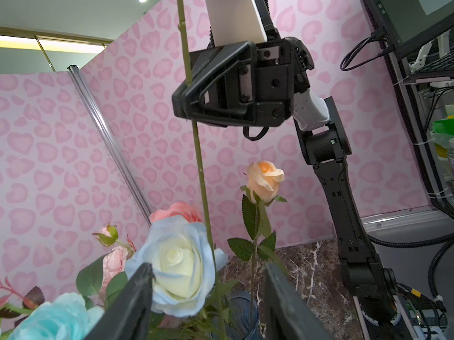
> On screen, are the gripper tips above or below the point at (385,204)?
The gripper tips appear below the point at (385,204) in the image.
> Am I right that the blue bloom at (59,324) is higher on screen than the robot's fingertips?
No.
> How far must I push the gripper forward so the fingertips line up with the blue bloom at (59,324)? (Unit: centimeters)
Still 2.6 cm.
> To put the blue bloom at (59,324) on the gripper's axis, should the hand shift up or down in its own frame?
Move the gripper down.
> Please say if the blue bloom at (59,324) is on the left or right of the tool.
Pretty sure it's left.
